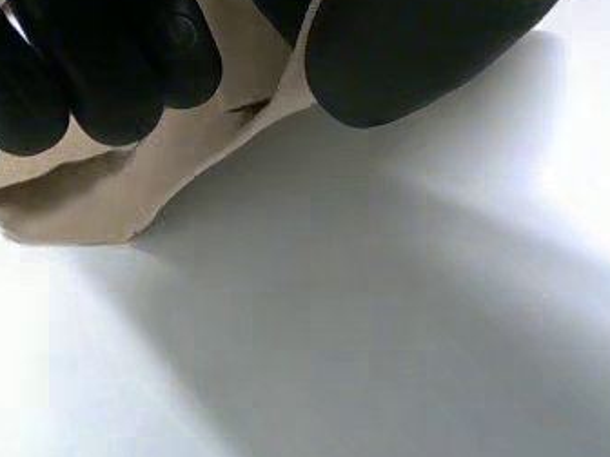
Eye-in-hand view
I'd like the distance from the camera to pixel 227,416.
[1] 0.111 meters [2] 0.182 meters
2
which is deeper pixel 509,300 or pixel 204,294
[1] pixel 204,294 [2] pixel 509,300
1
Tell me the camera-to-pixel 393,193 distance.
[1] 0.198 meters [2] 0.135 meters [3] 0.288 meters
1
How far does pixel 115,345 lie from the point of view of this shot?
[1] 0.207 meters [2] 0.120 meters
1
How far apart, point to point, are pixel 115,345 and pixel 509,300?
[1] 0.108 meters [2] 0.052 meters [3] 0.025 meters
1
